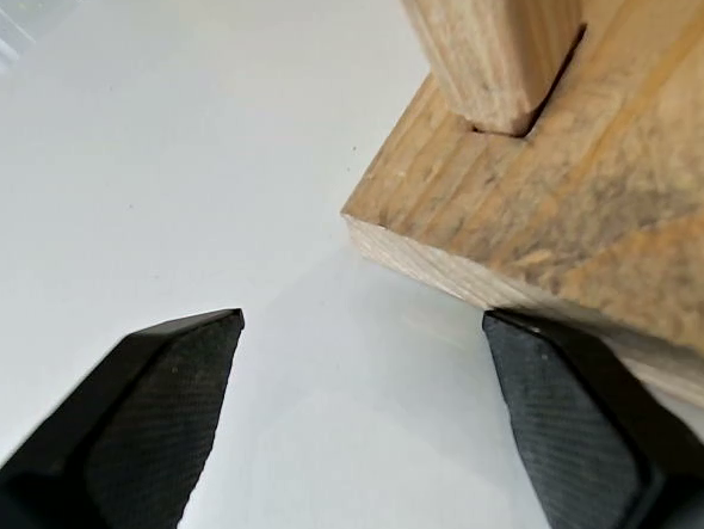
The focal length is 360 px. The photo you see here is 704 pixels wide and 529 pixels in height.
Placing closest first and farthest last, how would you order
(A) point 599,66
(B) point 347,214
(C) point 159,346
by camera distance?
1. (C) point 159,346
2. (A) point 599,66
3. (B) point 347,214

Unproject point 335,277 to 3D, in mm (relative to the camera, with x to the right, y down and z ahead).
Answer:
(-5, 4, 117)

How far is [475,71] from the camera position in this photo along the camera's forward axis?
0.264 ft

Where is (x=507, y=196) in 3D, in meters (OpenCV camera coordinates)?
(0.037, -0.016, 0.087)

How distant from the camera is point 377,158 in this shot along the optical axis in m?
0.117

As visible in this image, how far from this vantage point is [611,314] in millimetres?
67

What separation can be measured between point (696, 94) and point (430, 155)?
0.187 feet

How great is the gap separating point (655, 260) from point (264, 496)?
0.339 ft

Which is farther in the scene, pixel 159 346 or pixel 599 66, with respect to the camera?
pixel 599 66

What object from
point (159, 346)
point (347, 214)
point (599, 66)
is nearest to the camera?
point (159, 346)

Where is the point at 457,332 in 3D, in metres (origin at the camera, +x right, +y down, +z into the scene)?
(0.029, 0.019, 0.096)

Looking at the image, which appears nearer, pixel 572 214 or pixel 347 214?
pixel 572 214

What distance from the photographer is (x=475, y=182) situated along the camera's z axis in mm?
93

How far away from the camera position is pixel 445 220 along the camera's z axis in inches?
3.68

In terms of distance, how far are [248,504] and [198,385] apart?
0.131ft

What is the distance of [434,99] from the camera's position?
0.372 feet

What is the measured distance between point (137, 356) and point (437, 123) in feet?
0.315

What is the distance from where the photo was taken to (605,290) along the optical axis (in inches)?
2.72

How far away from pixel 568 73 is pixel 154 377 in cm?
11.1

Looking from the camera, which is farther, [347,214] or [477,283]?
[347,214]

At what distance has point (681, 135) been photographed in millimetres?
72

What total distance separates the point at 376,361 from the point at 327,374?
0.015m

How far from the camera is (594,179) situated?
0.077 metres
